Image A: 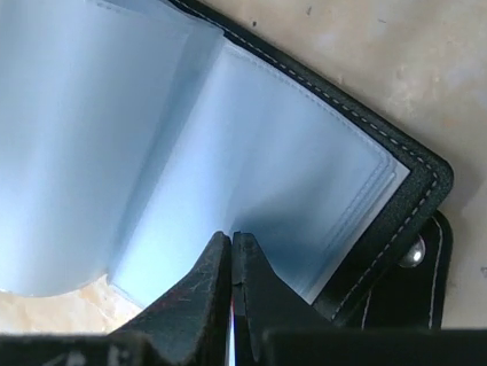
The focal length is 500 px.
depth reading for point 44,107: 13 cm.
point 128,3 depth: 15 cm.
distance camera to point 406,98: 12 cm.
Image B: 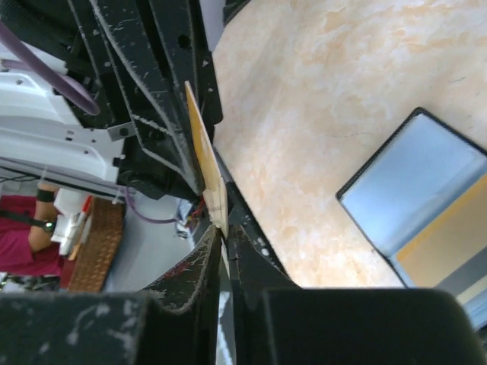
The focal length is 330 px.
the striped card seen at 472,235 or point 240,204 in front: The striped card seen at 472,235.
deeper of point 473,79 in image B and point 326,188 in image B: Point 326,188 in image B.
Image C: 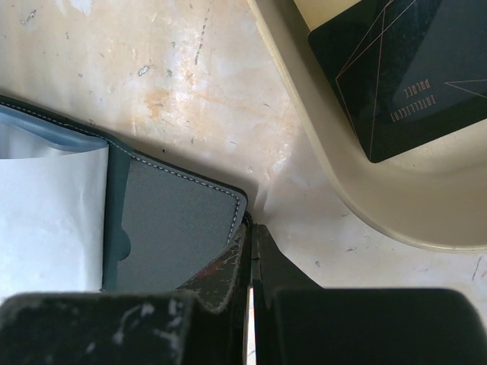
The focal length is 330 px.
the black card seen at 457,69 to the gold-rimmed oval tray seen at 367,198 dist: 5 cm.
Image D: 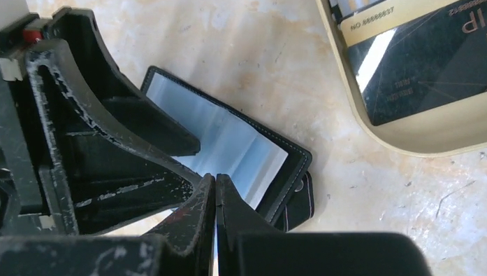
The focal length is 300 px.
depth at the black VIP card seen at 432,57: 18 cm.
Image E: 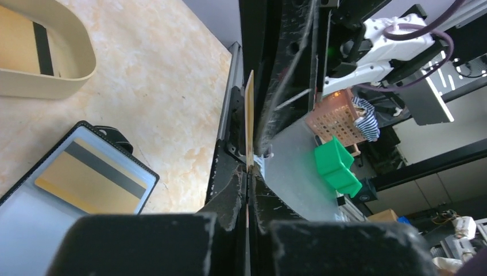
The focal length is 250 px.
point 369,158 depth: 564 cm.
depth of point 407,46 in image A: 12 cm.
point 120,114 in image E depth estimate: 31 cm.
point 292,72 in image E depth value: 20 cm.
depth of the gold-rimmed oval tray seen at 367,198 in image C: 10 cm.
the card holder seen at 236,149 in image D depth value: 23 cm.
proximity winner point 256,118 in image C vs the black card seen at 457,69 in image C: The black card seen at 457,69 in image C.
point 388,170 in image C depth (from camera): 12 cm.
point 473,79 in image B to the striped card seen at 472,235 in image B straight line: 12 cm.
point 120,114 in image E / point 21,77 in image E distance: 11 cm.
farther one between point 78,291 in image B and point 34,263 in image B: Point 34,263 in image B.
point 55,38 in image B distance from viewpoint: 25 cm.
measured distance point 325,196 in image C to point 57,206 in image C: 12 cm.
